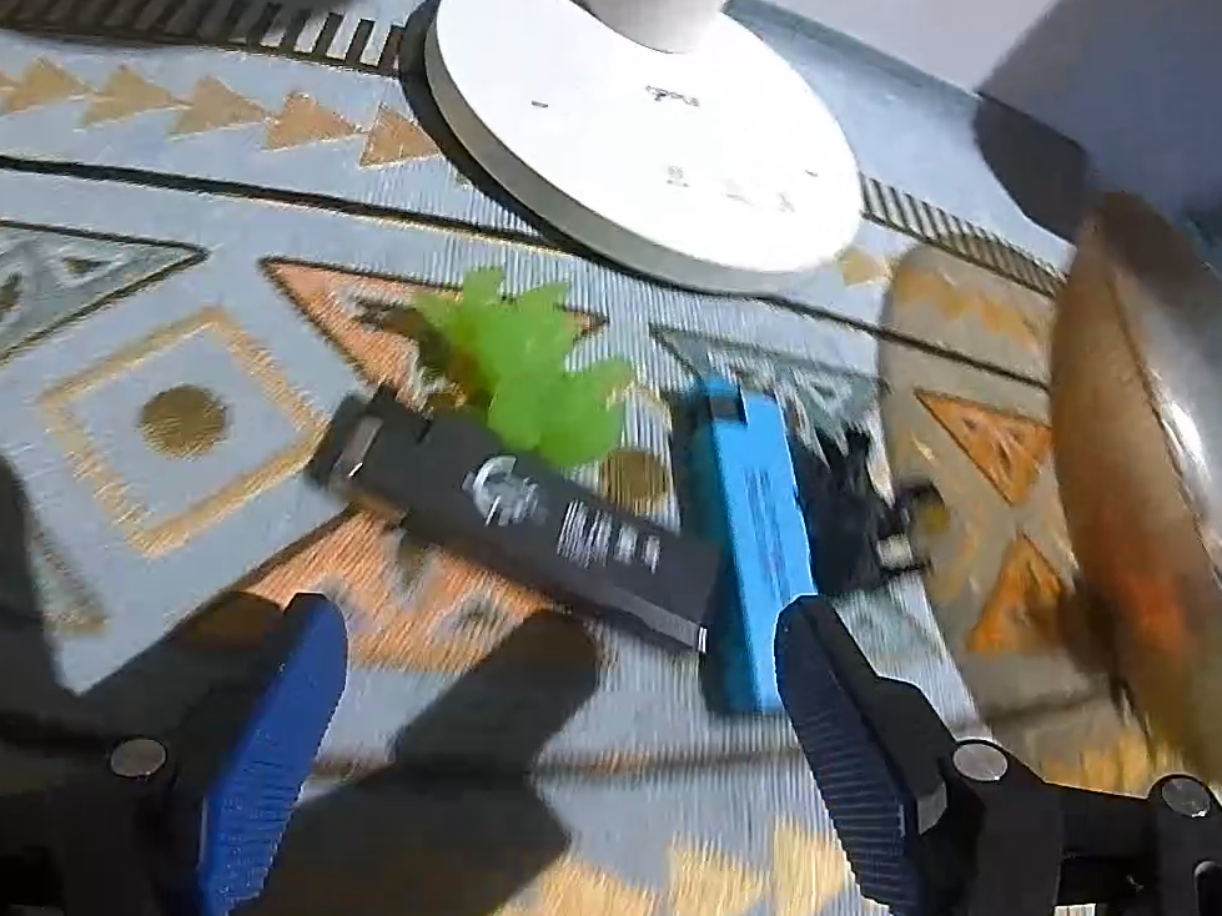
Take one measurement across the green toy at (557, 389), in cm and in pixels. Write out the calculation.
Physical span ≈ 4.6 cm
Opposite edges: (460, 289), (613, 447)
Span in pixels = √((613 - 460)² + (447 - 289)²) = 220 px
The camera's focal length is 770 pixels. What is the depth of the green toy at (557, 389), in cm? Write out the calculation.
Depth = focal length × physical span / span in pixels = 770 × 4.6 / 220 = 16.1 cm
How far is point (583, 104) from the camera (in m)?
0.21
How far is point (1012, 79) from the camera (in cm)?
33.1
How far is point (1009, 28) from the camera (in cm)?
30.4
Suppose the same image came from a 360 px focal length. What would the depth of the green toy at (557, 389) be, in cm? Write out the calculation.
Depth = focal length × physical span / span in pixels = 360 × 4.6 / 220 = 7.5 cm
